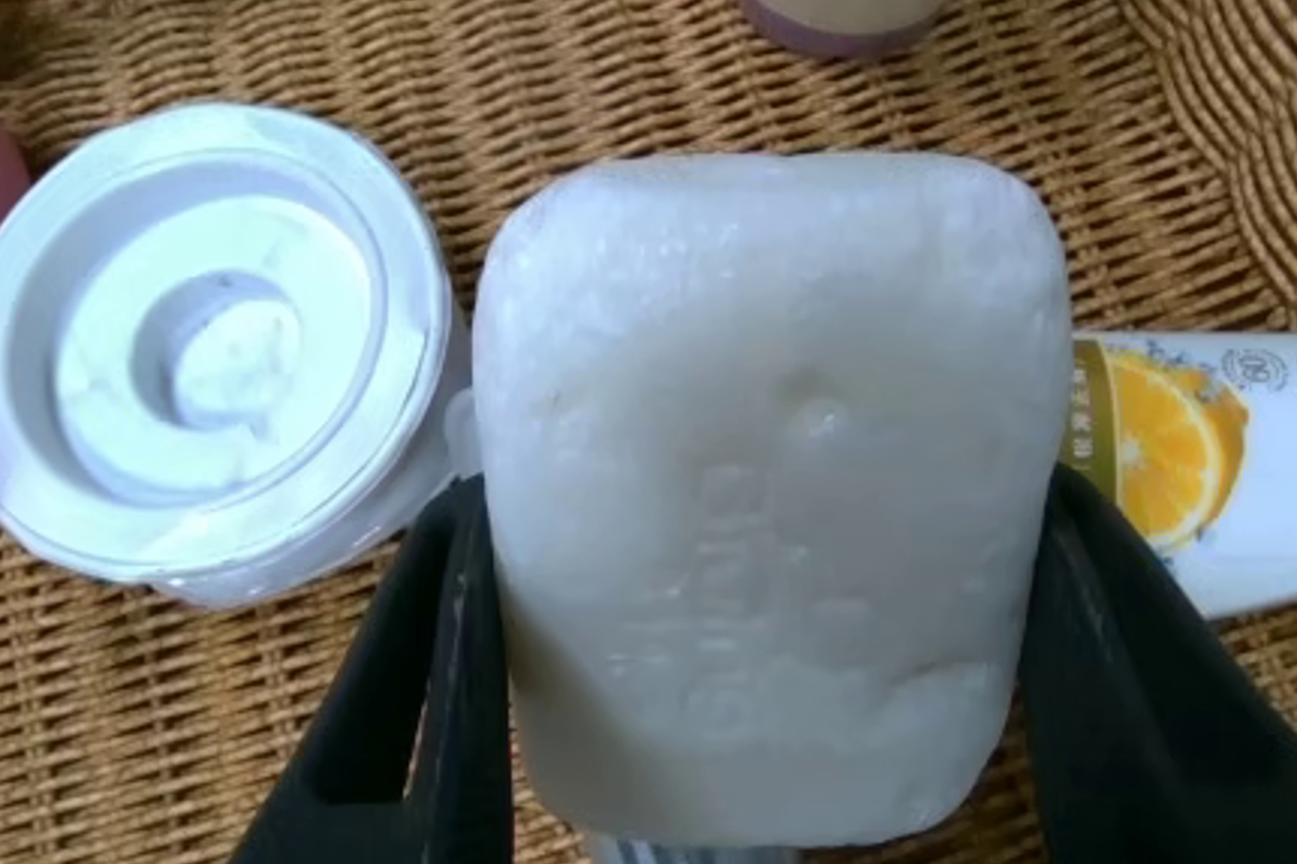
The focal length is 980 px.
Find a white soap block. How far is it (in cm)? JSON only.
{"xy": [771, 323], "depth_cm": 9.5}
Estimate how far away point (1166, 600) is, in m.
0.097
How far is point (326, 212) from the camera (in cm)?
20.1
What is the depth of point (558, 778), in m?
0.125
